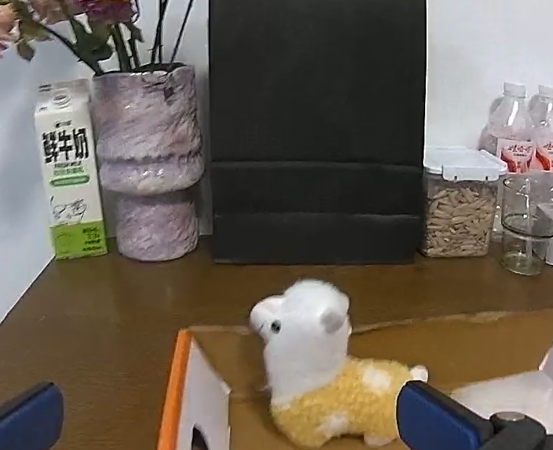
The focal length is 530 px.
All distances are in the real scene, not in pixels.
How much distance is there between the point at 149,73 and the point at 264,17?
0.15 metres

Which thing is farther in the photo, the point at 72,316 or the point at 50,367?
the point at 72,316

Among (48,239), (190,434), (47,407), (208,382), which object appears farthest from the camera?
(48,239)

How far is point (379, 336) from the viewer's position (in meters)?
0.40

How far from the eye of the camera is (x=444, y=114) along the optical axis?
27.89 inches

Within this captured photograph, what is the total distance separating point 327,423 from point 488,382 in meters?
0.13

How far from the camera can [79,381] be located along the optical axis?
431 mm

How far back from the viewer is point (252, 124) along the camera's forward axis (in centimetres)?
60.7

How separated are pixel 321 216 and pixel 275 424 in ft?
1.01

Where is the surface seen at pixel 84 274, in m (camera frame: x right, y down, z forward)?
(-0.241, 0.061, 0.628)

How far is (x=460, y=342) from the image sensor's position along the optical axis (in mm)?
401

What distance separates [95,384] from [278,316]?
8.05 inches

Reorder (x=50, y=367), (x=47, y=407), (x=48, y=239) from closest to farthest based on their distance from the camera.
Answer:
1. (x=47, y=407)
2. (x=50, y=367)
3. (x=48, y=239)

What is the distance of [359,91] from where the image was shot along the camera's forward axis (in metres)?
0.59

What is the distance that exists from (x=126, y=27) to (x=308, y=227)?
12.47 inches

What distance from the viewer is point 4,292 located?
0.81 meters

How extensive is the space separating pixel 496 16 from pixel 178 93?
0.45 metres

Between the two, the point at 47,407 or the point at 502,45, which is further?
the point at 502,45

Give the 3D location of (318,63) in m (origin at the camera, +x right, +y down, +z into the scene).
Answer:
(0.050, -0.185, 0.583)

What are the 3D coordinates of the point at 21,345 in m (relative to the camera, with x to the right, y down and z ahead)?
(-0.257, 0.121, 0.478)

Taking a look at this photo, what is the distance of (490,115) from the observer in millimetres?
705

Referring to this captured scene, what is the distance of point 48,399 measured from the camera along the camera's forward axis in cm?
12.1
